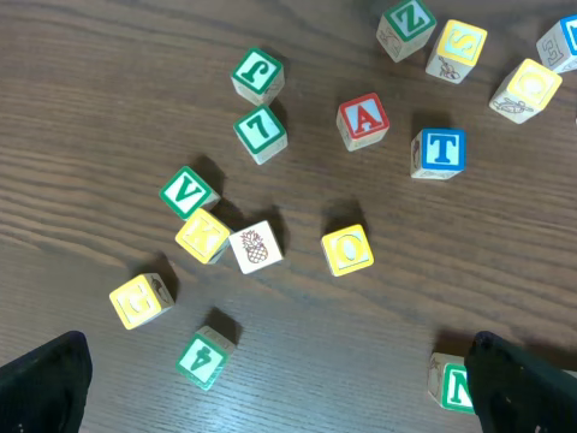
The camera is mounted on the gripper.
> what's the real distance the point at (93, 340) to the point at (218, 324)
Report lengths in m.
Approximately 0.102 m.
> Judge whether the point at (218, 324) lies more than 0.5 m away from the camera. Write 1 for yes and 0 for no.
0
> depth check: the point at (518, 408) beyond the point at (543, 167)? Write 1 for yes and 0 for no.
0
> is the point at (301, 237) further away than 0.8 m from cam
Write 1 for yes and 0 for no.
0
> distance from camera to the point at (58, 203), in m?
Approximately 0.320 m.
